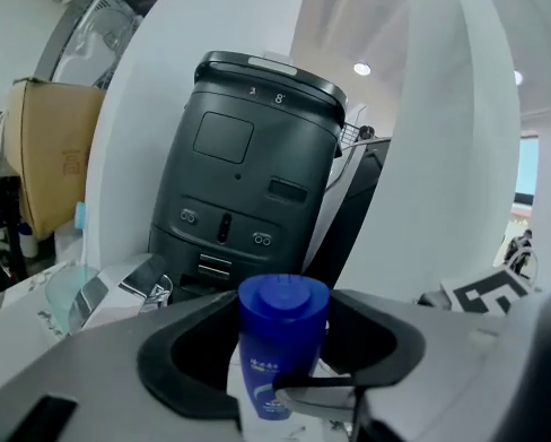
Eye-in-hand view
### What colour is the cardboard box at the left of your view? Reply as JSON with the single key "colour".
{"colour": "brown"}

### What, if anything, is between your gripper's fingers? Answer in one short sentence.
A blue bottle with a blue cap is between the gripper's black fingers.

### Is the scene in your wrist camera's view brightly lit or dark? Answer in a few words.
Brightly lit.

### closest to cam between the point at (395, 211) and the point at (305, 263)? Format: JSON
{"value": "point at (395, 211)"}

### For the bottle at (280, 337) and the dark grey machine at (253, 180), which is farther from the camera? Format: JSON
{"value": "dark grey machine"}

